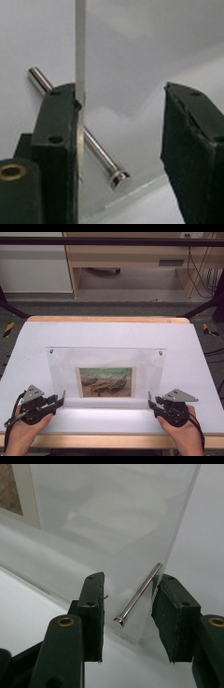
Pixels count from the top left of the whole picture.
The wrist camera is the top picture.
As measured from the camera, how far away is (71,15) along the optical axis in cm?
18.5

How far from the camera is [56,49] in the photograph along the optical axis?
170 millimetres

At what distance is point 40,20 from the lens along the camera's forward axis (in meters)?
0.178

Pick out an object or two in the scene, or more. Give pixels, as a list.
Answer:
- metal pin [102,157]

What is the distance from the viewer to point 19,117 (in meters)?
0.147

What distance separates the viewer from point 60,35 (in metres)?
0.176

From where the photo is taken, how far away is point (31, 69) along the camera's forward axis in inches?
6.27

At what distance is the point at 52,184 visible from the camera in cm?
7.9

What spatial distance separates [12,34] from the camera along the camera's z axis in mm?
169

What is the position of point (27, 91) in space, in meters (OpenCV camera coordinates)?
(-0.037, -0.009, 0.154)
